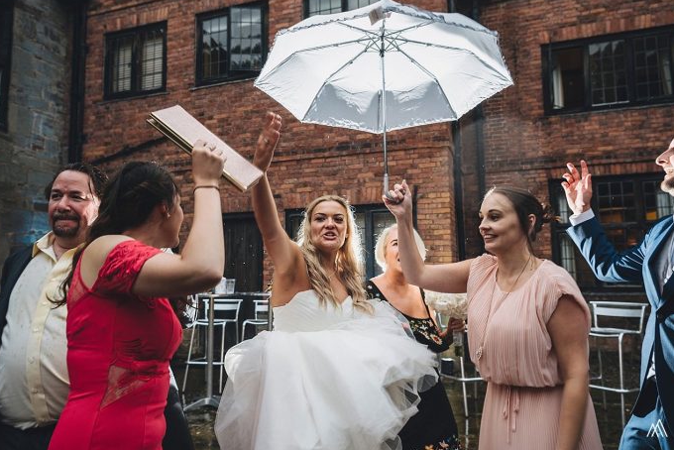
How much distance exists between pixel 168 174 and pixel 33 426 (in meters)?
1.14

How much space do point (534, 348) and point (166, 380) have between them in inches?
51.0

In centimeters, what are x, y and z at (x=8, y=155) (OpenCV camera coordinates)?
(-595, -127, 863)

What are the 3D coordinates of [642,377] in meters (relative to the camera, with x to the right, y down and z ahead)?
(1.36, 0.67, 2.07)

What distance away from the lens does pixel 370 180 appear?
7950mm

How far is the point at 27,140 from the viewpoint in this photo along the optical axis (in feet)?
29.6

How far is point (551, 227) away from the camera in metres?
8.48

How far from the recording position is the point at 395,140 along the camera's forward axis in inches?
307

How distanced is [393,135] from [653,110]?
4.64 metres

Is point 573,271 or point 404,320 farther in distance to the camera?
point 573,271

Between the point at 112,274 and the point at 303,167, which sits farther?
the point at 303,167

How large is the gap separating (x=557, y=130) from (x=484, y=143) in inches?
51.5

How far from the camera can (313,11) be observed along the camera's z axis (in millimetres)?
8605

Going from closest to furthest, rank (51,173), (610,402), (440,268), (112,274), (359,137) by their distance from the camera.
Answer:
(112,274) → (440,268) → (610,402) → (359,137) → (51,173)

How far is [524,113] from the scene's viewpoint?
8716 mm

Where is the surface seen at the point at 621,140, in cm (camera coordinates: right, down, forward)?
(502, -149, 821)

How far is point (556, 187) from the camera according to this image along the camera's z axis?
337 inches

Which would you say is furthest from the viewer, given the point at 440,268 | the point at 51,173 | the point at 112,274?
the point at 51,173

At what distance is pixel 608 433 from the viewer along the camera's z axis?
426 cm

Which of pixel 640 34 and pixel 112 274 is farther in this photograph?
pixel 640 34

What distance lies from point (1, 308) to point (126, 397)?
3.22 ft

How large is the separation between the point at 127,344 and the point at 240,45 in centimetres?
847

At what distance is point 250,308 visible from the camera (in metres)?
8.61
